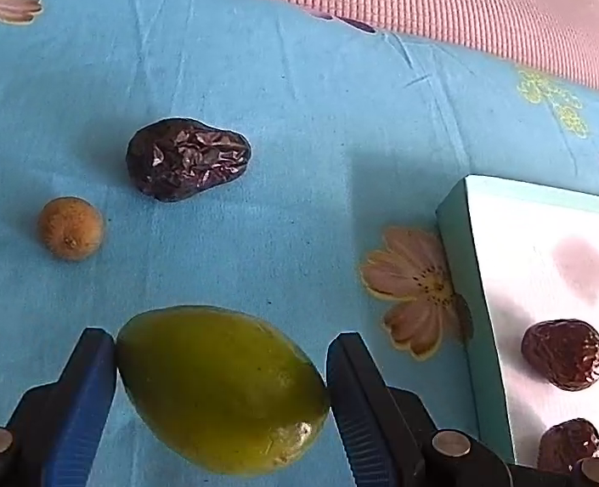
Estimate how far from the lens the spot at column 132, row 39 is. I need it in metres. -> 0.269 metres
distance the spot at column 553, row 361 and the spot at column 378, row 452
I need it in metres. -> 0.178 metres
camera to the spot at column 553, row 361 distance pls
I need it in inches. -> 8.8 inches
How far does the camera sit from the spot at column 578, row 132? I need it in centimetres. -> 38.0 centimetres
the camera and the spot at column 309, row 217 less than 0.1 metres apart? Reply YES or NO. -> NO
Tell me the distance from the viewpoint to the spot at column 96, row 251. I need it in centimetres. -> 20.4 centimetres
